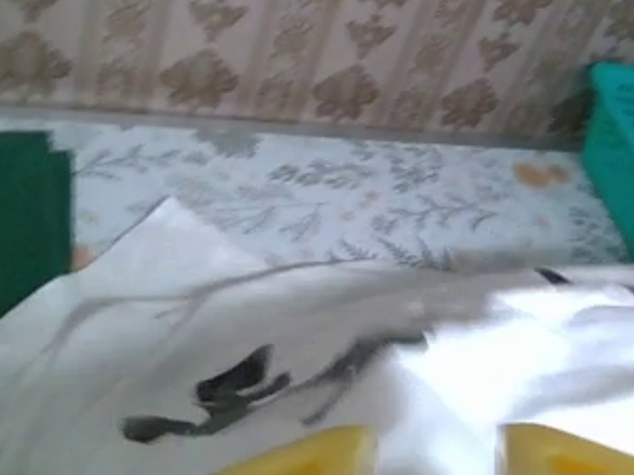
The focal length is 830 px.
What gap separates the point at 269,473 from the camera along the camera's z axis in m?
0.082

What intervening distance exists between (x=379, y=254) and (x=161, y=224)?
178 millimetres

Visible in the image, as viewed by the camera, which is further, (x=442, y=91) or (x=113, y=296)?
(x=442, y=91)

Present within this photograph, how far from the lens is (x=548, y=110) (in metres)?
0.885

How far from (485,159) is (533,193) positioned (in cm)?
6.1

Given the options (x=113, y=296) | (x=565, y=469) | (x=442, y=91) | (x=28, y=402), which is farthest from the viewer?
(x=442, y=91)

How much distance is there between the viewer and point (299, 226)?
0.690m

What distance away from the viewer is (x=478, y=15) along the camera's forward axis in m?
0.758

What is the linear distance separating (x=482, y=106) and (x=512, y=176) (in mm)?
85

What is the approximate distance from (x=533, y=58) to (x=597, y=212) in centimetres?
17.3

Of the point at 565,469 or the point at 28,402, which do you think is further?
the point at 28,402

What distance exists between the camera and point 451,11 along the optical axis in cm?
74.6

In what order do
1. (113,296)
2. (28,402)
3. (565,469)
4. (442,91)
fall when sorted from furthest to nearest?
(442,91) > (113,296) > (28,402) > (565,469)

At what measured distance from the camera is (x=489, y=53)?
0.799 meters

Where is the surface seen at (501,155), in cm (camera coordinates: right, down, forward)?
(19.4, -8.6, 84.2)

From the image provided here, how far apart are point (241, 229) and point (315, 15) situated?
201mm

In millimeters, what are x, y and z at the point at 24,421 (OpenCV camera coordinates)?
(-169, 106, 519)

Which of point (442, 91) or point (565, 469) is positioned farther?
point (442, 91)

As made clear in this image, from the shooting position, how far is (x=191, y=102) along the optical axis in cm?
75.9

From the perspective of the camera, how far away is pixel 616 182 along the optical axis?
79.9 centimetres

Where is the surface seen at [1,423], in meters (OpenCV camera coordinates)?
(-0.181, 0.107, 0.517)

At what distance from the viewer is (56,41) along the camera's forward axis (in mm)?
680

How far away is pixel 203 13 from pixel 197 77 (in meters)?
0.068
